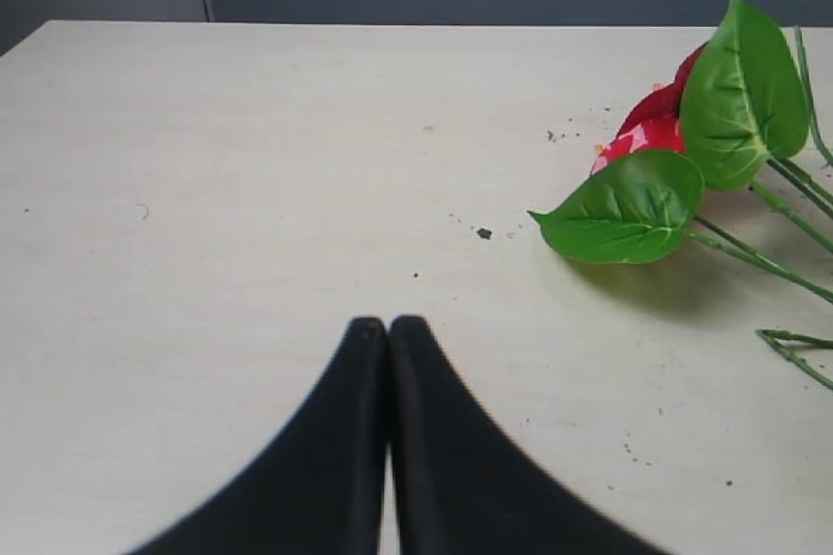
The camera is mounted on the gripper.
Tell me the distance from the camera to the red flower at (650, 117). Tell me briefly. It's 38.8 centimetres away.
Left/right offset of the red flower at (650, 117) with respect to the end effector? Tell me briefly. Maybe 14.9 centimetres right.
